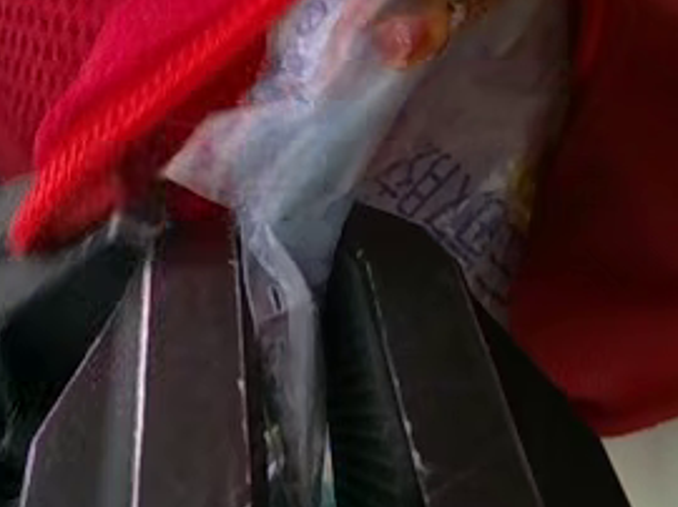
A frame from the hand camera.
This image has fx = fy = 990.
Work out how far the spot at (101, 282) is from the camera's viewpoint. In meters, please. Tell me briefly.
Around 0.088m.
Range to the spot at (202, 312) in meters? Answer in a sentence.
The depth is 0.071m.
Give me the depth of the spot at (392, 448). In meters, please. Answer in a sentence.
I'd estimate 0.068m.
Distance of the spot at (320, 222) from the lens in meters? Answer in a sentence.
Its depth is about 0.081m.
